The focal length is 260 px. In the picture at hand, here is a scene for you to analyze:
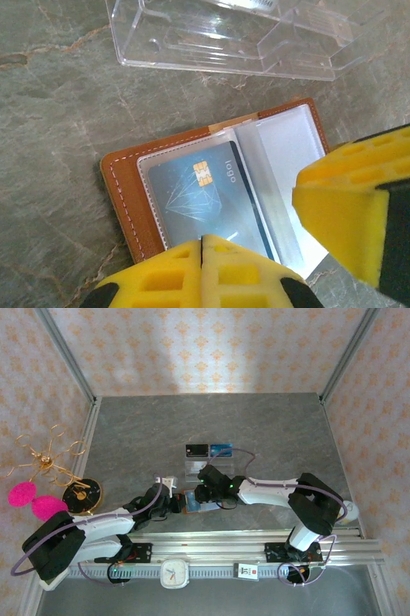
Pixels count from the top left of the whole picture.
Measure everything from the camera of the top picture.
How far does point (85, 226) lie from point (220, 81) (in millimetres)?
106

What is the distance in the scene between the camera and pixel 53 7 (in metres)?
0.106

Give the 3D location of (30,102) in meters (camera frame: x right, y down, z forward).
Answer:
(-0.065, -0.019, 0.095)

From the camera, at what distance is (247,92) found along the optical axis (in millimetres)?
165

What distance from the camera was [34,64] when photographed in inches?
3.86

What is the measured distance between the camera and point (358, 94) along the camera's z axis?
260mm

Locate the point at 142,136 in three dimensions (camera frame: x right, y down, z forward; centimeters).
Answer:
(-2.9, -0.8, 11.8)

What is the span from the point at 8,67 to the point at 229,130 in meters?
0.098

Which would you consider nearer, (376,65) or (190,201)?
(190,201)

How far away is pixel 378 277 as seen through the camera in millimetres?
82

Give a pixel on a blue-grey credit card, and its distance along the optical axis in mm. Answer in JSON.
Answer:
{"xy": [200, 194], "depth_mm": 121}

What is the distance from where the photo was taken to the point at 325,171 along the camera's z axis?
0.114m

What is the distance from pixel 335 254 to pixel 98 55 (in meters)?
0.125

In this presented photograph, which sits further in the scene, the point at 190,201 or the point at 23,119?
the point at 190,201

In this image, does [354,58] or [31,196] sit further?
[354,58]

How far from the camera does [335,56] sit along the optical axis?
0.807 ft

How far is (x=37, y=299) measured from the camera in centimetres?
8.5

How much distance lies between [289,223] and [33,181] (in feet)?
0.426
